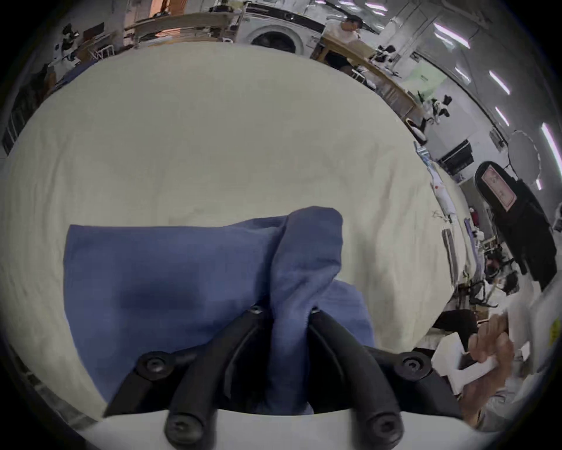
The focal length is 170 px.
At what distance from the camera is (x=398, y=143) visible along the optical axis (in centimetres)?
40.9

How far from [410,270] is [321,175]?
20.9 centimetres

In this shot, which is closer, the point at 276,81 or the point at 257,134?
the point at 257,134

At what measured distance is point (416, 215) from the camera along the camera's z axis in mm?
274

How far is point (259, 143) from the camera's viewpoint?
183 mm

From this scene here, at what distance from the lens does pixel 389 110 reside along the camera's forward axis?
658mm

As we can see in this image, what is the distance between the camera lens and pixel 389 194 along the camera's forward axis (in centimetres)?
25.1

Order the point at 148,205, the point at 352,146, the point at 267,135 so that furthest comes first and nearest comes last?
1. the point at 352,146
2. the point at 267,135
3. the point at 148,205

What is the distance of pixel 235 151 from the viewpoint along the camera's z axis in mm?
167

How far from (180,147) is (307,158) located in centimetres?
15.2

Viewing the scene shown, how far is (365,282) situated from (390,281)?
0.153 feet

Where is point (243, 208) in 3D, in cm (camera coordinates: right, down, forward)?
(-3.4, -1.6, 14.7)

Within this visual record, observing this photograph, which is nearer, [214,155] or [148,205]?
[148,205]

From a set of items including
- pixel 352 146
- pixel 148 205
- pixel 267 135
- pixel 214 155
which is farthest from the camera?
pixel 352 146

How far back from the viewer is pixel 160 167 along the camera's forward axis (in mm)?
130

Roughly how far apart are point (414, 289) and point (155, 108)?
48.3 cm

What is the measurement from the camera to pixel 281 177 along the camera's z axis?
0.17 meters

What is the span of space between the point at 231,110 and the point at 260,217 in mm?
170

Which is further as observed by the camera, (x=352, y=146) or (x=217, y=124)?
(x=352, y=146)

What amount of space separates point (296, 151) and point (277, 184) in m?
0.07

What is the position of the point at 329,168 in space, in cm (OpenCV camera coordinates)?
(6.5, -7.7, 21.1)

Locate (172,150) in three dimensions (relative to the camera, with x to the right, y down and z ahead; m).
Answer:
(-0.115, -0.080, 0.141)

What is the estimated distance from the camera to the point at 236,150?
0.550 ft
